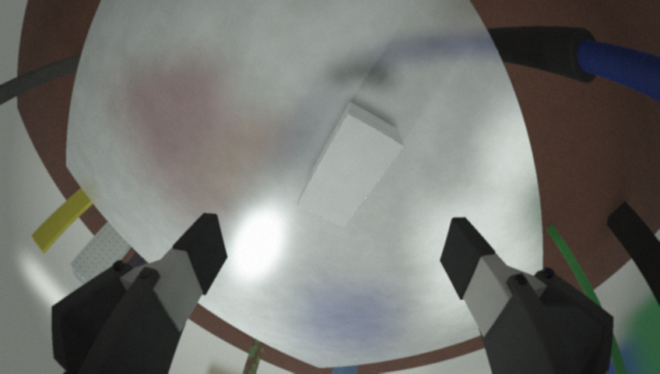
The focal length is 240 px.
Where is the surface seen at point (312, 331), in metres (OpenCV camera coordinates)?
(-0.058, 0.481, 0.683)

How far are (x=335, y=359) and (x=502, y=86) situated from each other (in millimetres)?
1109

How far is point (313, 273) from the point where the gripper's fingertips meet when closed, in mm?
432

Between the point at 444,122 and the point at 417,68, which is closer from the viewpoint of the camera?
the point at 417,68

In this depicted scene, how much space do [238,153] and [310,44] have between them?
0.655 ft

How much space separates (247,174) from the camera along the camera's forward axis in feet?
1.23

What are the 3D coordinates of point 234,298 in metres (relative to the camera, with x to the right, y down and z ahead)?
(-0.294, 0.344, 0.631)

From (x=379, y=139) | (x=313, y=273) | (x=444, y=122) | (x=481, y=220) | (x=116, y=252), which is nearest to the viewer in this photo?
(x=379, y=139)

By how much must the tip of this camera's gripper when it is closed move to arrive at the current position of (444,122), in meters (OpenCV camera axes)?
(0.155, -0.111, 0.189)

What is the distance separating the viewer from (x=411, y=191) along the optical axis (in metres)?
0.35

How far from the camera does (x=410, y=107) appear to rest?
285mm

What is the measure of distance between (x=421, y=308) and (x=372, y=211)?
363 mm

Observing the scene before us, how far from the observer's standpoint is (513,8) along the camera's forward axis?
68.2cm

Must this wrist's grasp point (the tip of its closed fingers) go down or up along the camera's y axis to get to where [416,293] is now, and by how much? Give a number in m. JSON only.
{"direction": "down", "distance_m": 0.230}

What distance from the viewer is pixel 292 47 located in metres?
0.26

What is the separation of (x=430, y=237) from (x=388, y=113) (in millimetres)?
241

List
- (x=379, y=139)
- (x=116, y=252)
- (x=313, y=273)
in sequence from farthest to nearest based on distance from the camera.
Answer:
(x=116, y=252), (x=313, y=273), (x=379, y=139)

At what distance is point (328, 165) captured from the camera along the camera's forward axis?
279 mm

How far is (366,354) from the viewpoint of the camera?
2.557ft

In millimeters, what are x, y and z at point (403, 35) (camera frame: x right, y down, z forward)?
(89, -184, 236)

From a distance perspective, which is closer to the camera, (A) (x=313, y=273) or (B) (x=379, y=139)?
(B) (x=379, y=139)

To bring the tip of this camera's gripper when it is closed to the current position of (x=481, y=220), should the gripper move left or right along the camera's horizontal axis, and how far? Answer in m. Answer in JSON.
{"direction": "right", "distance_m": 0.274}

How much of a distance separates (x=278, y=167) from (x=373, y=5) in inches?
10.49

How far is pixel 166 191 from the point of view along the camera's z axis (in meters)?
0.42

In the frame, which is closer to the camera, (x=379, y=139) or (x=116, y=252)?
(x=379, y=139)

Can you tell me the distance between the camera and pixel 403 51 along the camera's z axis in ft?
0.81

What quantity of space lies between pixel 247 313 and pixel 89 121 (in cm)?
74.6
